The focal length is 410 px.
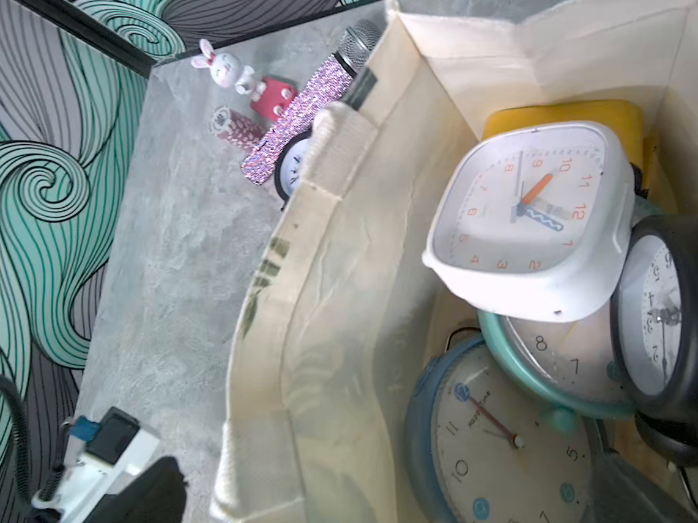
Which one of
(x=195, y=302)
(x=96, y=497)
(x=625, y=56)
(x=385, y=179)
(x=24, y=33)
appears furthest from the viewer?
(x=24, y=33)

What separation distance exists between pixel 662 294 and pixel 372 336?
0.166 metres

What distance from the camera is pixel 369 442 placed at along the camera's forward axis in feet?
0.815

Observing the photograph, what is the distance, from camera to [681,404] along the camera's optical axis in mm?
147

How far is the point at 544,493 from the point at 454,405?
0.226 feet

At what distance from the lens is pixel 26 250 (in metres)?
0.693

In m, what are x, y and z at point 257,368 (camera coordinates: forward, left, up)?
(0.213, 0.044, -0.049)

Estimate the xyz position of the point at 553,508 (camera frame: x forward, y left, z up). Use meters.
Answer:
(0.233, -0.118, -0.132)

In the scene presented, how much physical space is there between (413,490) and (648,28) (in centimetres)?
24.3

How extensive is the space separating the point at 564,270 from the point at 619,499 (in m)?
0.102

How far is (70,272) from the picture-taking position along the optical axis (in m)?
0.743

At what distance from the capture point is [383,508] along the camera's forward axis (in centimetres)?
22.9

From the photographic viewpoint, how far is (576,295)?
0.574 ft

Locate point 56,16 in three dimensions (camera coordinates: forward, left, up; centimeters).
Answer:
(68.0, 46.3, 36.6)

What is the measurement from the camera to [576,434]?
255 millimetres

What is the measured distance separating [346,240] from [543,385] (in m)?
0.128

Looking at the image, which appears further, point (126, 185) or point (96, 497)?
point (126, 185)

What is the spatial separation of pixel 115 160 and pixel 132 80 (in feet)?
0.480

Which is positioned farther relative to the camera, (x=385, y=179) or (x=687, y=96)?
(x=385, y=179)

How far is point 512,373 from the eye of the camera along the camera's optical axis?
22.1 cm

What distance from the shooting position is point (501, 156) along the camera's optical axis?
0.225 meters

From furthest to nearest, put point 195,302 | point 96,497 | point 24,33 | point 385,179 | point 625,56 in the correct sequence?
point 24,33
point 195,302
point 96,497
point 385,179
point 625,56

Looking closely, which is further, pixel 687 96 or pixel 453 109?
pixel 453 109
